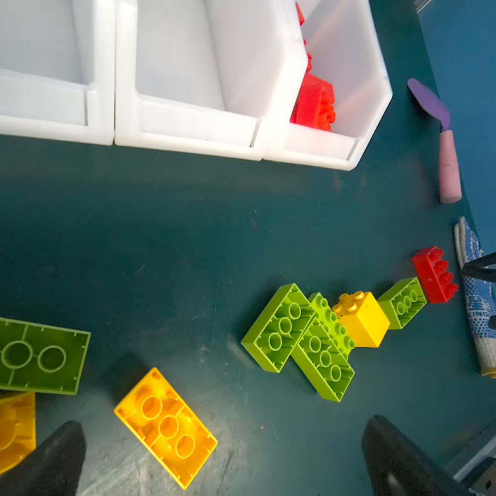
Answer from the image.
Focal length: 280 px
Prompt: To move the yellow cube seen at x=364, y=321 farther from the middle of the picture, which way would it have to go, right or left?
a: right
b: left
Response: a: right

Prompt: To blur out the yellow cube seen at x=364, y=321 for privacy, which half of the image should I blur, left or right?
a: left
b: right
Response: b: right

